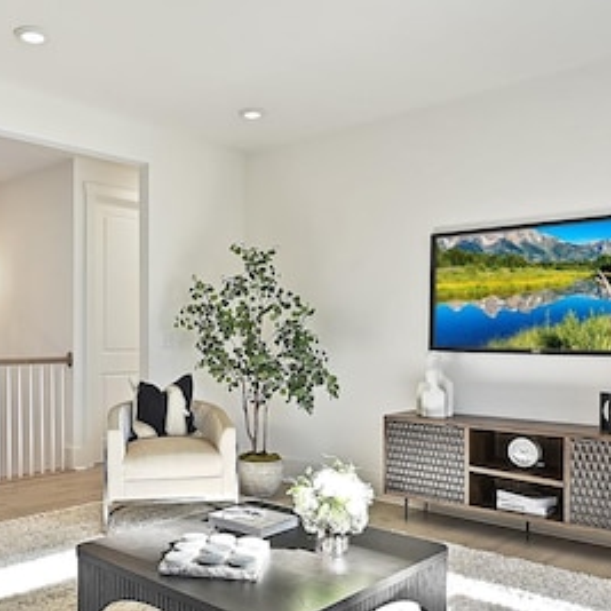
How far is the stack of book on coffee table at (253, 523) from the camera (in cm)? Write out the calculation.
Opposite edges: (207, 516), (298, 525)
Real span ≈ 34.1 cm
Span in the image = √((298 − 207)² + (525 − 516)²) = 91 px
Focal length ≈ 690 px
Distance from the camera = focal length × real span / span in the image = 690 × 34.1 / 91 = 258.6 cm
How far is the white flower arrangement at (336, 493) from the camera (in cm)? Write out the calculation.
Opposite edges: (288, 493), (373, 493)
Real span ≈ 28.5 cm
Span in the image = 373 − 288 = 85 px
Distance from the camera = focal length × real span / span in the image = 690 × 28.5 / 85 = 231.4 cm
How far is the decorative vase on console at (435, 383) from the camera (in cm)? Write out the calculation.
Opposite edges: (434, 356), (434, 418)
Real span ≈ 36.7 cm
Span in the image = 418 − 356 = 62 px
Distance from the camera = focal length × real span / span in the image = 690 × 36.7 / 62 = 408.4 cm
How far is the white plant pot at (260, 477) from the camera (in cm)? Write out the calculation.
Opposite edges: (238, 477), (282, 477)
Real span ≈ 30.1 cm
Span in the image = 282 − 238 = 44 px
Distance from the camera = focal length × real span / span in the image = 690 × 30.1 / 44 = 472.0 cm
